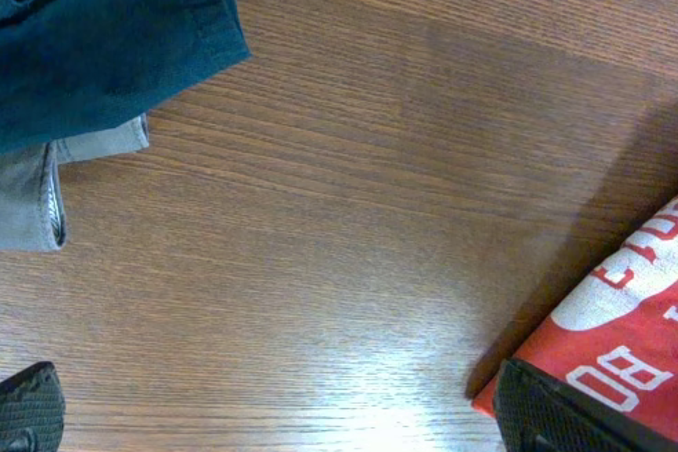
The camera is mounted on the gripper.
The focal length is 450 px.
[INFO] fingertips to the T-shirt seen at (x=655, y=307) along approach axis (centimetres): 15.2
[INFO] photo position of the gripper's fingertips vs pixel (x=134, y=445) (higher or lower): higher
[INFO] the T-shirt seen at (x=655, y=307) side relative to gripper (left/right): right
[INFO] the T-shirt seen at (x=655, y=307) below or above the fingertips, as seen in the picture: above
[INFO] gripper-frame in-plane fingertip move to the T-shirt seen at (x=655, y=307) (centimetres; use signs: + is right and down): (22.9, 9.3)
